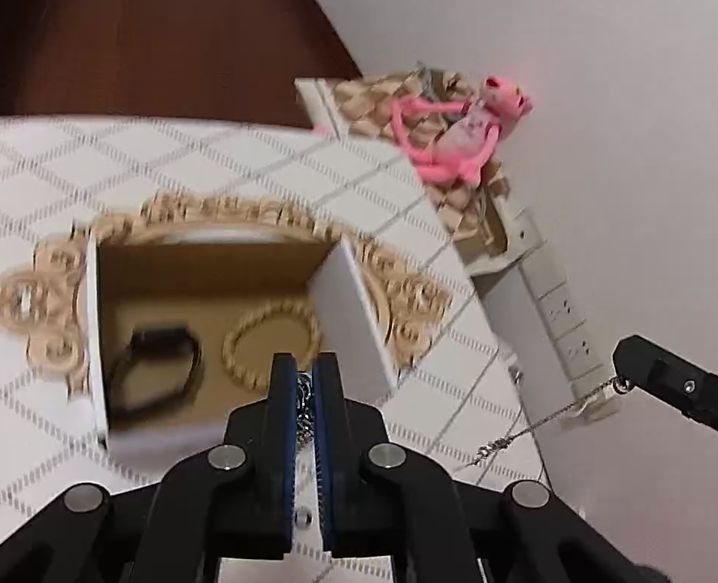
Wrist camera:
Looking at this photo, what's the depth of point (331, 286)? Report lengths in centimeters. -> The depth is 34.3 cm.
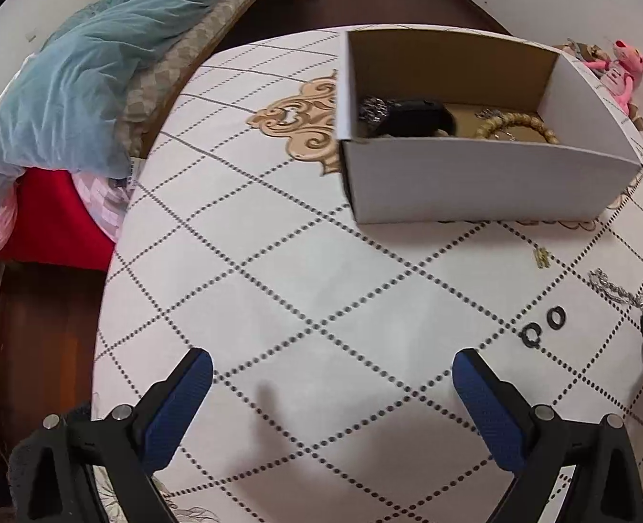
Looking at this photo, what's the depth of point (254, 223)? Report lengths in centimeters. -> The depth is 18.6 cm.
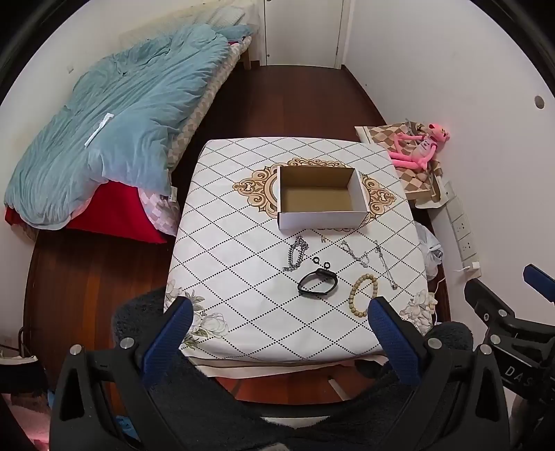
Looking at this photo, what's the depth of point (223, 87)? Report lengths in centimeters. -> The depth is 159.2 cm.
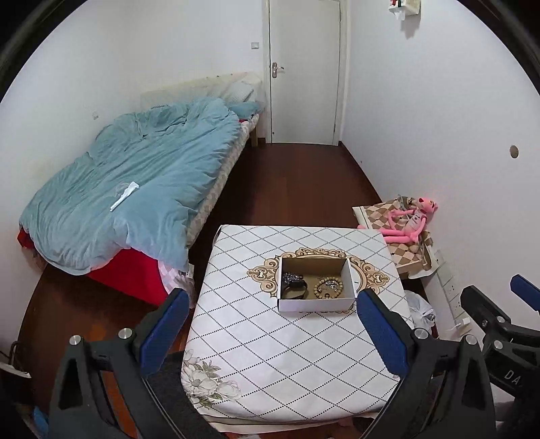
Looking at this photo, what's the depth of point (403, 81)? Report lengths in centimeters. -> The depth is 85.3 cm.
